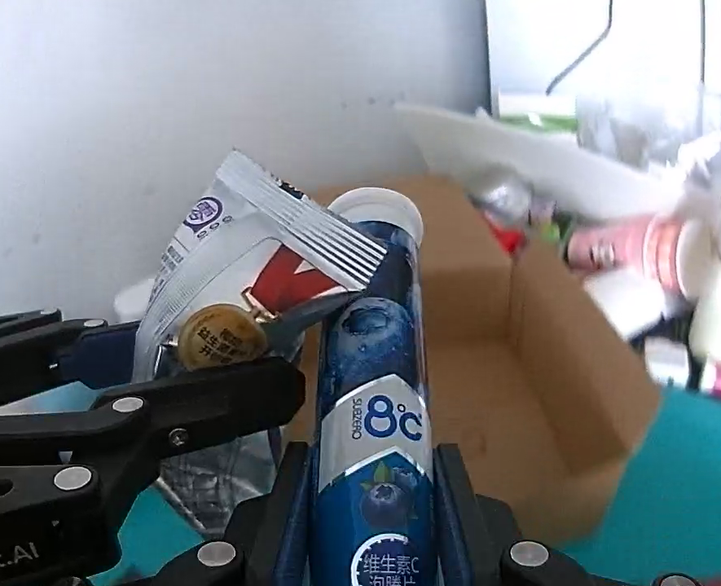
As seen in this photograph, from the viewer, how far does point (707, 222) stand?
0.452m

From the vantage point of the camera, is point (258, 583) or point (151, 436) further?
point (151, 436)

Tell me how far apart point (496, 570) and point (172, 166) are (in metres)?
0.537

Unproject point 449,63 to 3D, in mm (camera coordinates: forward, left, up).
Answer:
(999, -189, 500)

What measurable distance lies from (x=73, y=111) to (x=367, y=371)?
0.448m

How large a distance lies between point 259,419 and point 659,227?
50.8cm

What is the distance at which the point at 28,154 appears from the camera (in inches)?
14.79

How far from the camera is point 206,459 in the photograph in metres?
0.129

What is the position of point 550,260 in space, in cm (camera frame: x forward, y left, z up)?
(38.6, -15.3, 2.8)

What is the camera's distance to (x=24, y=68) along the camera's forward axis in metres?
0.347

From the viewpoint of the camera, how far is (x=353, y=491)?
9.4 centimetres

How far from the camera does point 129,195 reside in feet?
1.577

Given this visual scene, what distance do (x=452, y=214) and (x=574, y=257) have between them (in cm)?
17.6

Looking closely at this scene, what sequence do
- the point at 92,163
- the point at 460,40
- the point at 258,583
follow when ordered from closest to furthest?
1. the point at 258,583
2. the point at 92,163
3. the point at 460,40

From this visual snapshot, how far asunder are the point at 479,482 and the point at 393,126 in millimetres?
693

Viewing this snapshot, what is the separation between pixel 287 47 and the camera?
24.26 inches

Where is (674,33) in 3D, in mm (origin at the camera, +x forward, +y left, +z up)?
(723, -587, 507)

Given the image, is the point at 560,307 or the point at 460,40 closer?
the point at 560,307

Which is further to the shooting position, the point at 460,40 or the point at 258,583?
the point at 460,40

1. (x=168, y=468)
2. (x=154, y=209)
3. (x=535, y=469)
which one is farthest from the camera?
(x=154, y=209)

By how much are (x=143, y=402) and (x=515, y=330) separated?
0.403m

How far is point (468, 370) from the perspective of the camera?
1.460 feet

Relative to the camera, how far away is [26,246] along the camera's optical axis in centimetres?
39.4
